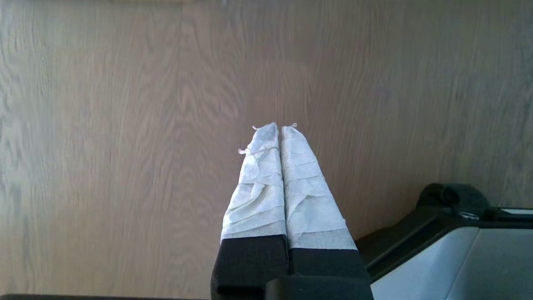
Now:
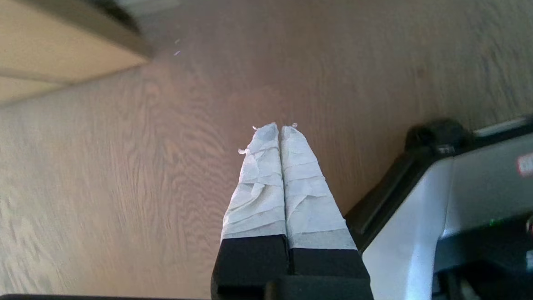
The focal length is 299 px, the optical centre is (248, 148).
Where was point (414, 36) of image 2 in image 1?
[463, 61]
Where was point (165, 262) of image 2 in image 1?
[143, 209]
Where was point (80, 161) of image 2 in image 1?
[92, 80]
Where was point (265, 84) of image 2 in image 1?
[301, 61]
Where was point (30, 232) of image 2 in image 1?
[18, 136]
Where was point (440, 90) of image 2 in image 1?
[472, 123]
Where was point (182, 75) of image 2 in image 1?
[222, 25]
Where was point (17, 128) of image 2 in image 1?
[40, 26]
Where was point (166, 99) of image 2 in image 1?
[198, 44]
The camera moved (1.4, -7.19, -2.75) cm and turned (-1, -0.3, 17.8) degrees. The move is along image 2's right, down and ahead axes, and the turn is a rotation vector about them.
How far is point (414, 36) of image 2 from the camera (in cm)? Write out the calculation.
Match in image 1: (463, 61)
Lens distortion: small
Corrected for the turn = (463, 61) rotated by (1, 0.3, -17.8) degrees = (429, -8)
Parallax in y = -8 - 36 = -44 px
Pixels from centre = -8 - 148 = -156 px
Depth = (focal length * move down - pixels from centre * move ahead) / parallax = (299 * (-7.19) - (-156) * (-2.75)) / (-44) = (-2149.81 - 429) / (-44) = -2578.81 / (-44) = 58.6 cm
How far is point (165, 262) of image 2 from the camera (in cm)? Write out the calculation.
Match in image 1: (143, 209)
Lens distortion: small
Corrected for the turn = (143, 209) rotated by (1, 0.3, -17.8) degrees = (168, 232)
Parallax in y = 232 - 262 = -30 px
Pixels from centre = 232 - 148 = 84 px
Depth = (focal length * move down - pixels from centre * move ahead) / parallax = (299 * (-7.19) - 84 * (-2.75)) / (-30) = (-2149.81 - (-231)) / (-30) = -1918.81 / (-30) = 64.0 cm
